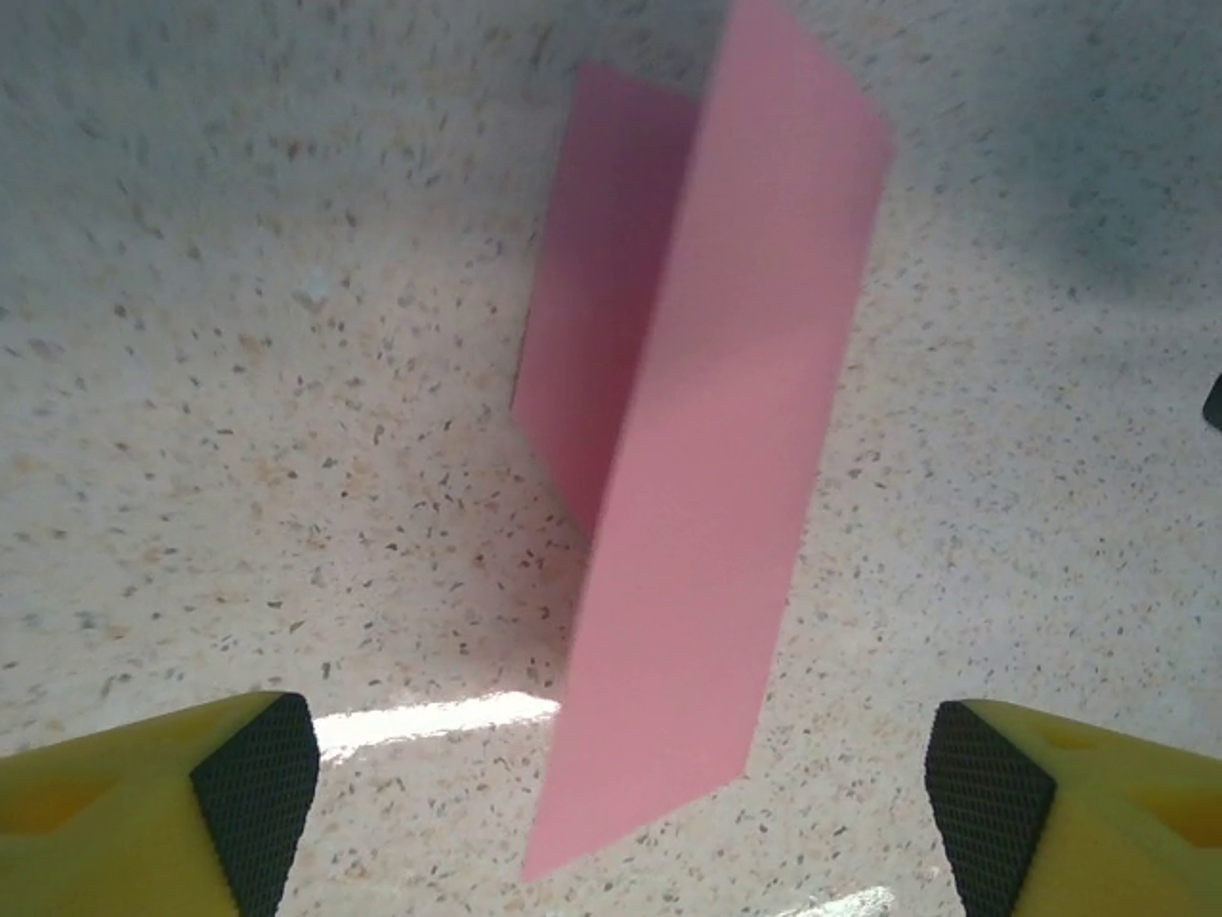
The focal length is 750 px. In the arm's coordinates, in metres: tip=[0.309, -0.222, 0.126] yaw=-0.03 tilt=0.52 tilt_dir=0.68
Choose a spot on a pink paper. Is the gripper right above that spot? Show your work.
Pink paper: pixel (690, 325)
Spot straight below the gripper: (453, 532)
Gap right in the image ≈ 0.042 m
Gap up in the image ≈ 0.052 m
Image right, in the arm's axes = (cos(yaw), sin(yaw)) = (cos(-0.03), sin(-0.03)) = (1.000, -0.030)
Image up, in the arm's axes = (-sin(yaw), cos(yaw)) = (0.030, 1.000)
Move = gap right × image right + gap up × image up = 0.042 × (1.000, -0.030) + 0.052 × (0.030, 1.000) = (0.044, 0.051) m
New position = tip + move = (0.309, -0.222) + (0.044, 0.051) = (0.353, -0.171) m
Length of the move = √(0.044² + 0.051²) = 0.067 m
Lined up (within 0.02 m)? 0.067 ≥ 0.02, so no
